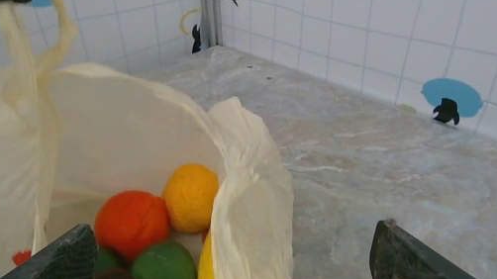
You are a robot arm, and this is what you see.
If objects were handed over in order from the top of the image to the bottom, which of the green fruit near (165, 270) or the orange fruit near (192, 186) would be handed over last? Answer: the green fruit
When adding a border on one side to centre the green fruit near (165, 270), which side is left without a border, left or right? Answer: right
